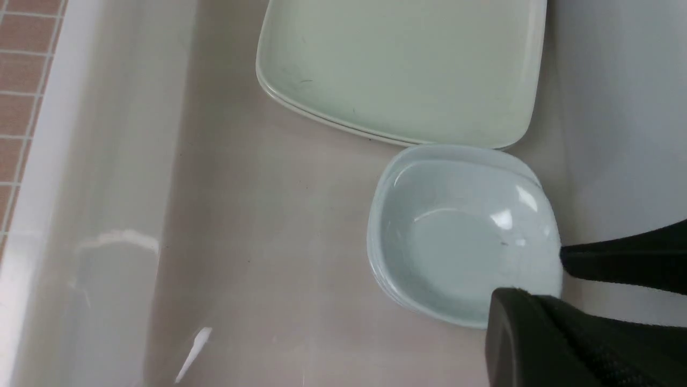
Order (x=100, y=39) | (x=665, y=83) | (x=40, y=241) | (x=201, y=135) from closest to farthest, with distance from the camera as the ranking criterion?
(x=40, y=241), (x=100, y=39), (x=665, y=83), (x=201, y=135)

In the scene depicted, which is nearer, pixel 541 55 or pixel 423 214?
pixel 423 214

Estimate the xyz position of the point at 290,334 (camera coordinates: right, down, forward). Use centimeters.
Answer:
(-4.1, 10.0, 36.0)

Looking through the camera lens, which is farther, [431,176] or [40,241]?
[431,176]

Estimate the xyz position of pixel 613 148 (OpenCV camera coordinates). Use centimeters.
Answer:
(20.5, -3.9, 37.3)

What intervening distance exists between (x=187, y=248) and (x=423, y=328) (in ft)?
0.627

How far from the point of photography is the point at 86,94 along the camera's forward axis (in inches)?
10.44

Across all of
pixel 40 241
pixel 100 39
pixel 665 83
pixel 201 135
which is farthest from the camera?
pixel 201 135

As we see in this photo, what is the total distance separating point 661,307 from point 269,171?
0.297 meters

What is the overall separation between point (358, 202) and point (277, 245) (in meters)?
0.074

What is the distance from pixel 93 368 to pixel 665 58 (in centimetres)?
42.8

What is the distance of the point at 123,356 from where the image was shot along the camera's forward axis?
0.336 m

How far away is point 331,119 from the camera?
0.390 m

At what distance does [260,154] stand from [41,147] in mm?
177

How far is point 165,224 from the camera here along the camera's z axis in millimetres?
375

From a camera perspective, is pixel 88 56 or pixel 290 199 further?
pixel 290 199

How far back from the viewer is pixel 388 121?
403 mm

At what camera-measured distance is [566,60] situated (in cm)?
44.1

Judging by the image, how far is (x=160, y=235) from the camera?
0.371m

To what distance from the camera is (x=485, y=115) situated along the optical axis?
0.410 m

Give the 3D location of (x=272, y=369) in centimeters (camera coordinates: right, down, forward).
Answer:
(-5.3, 12.3, 35.1)

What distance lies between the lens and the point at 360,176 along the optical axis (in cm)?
40.6

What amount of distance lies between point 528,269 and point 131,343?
0.933 feet
